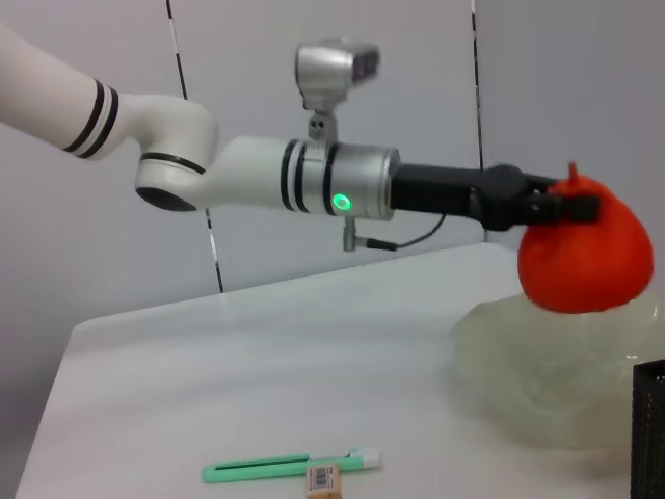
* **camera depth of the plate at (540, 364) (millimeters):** 539
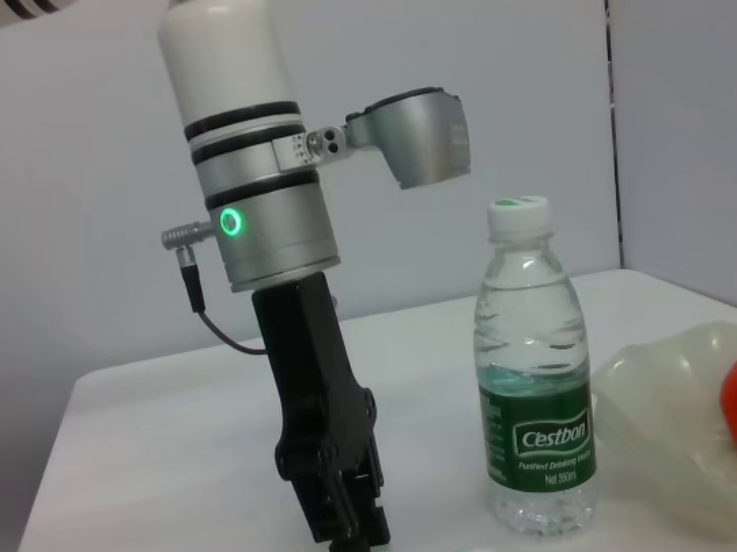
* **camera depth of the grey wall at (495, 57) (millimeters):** 859
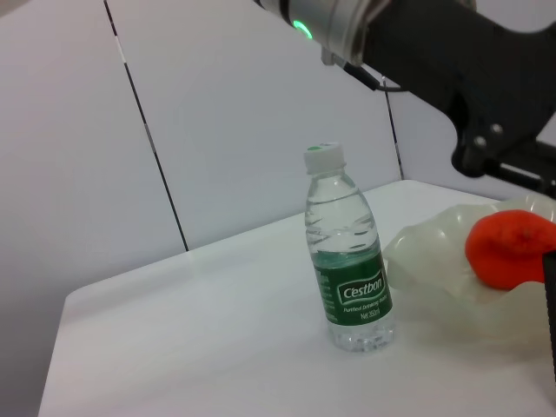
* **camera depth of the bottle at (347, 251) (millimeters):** 427
